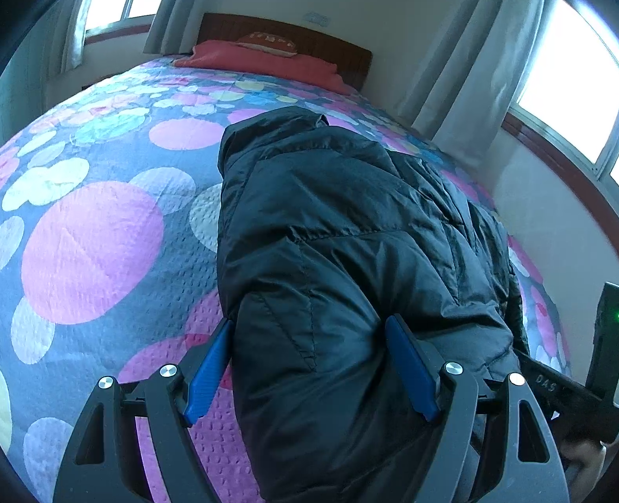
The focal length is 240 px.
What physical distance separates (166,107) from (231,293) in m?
0.499

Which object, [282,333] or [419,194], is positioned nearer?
[282,333]

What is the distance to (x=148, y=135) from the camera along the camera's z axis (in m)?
0.283

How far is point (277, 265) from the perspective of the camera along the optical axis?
0.353 ft

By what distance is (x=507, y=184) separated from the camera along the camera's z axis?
0.574 m

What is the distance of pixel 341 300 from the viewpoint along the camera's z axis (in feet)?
0.344

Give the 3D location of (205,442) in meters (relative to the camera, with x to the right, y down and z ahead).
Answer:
(-0.060, 0.107, 0.095)

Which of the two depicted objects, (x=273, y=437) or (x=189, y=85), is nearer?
(x=273, y=437)

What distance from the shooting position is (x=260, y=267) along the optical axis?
10.8cm

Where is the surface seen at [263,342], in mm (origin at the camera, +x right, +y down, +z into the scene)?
(-20, 38, 96)

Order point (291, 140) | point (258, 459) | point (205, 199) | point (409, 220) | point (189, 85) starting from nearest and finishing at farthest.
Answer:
point (258, 459) → point (409, 220) → point (291, 140) → point (205, 199) → point (189, 85)

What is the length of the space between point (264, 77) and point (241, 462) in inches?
47.25

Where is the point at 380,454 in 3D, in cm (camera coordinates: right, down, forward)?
(2.9, 8.3, 7.0)

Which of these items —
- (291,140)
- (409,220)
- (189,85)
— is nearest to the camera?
(409,220)

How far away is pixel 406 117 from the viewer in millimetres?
881

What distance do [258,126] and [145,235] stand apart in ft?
0.445

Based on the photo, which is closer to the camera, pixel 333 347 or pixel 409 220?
pixel 333 347

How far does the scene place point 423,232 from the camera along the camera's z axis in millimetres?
133

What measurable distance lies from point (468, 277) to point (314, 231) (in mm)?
104

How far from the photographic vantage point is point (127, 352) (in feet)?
0.378

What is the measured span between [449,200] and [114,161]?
1.228ft

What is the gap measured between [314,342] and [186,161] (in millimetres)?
286

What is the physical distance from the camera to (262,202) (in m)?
0.126
